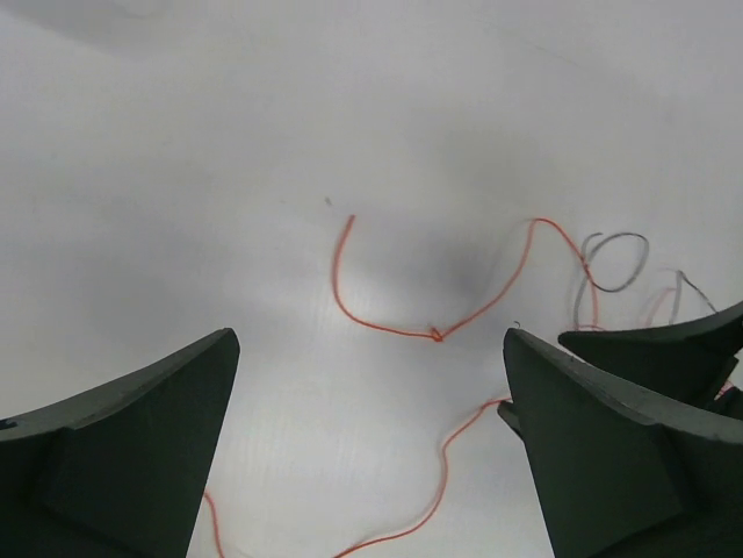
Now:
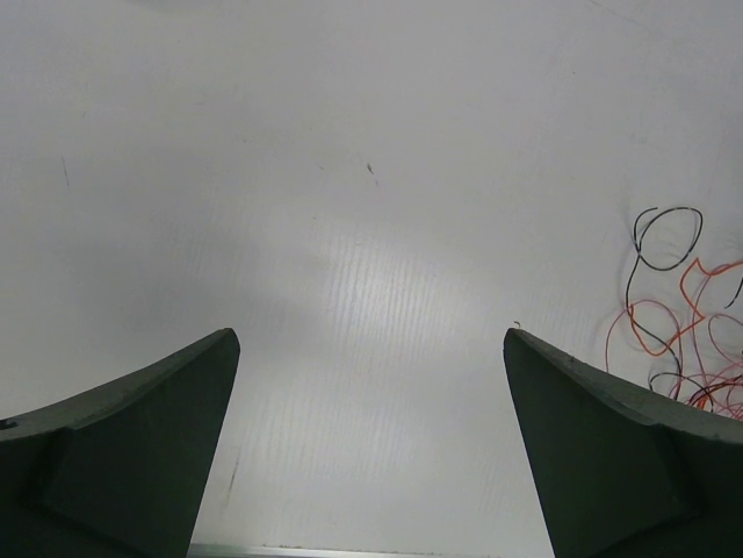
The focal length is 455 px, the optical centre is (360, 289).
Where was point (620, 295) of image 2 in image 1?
[570, 314]
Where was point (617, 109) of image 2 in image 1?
[566, 143]
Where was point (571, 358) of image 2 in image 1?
on the gripper
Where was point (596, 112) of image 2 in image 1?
[547, 145]
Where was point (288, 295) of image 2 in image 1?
[257, 313]
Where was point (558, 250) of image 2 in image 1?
[513, 272]
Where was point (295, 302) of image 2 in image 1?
[263, 319]
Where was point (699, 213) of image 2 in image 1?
[644, 239]
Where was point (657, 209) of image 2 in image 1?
[603, 235]
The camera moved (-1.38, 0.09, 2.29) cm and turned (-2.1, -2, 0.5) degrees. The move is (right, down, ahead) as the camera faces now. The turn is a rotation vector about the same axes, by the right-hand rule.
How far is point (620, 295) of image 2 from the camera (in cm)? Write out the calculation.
Match in image 1: (570, 314)
Lens distortion: too large to triangulate
Estimated depth ≈ 37.1 cm
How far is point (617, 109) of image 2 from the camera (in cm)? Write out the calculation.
Match in image 1: (566, 143)
Lens distortion: too large to triangulate
Estimated depth ≈ 35.5 cm
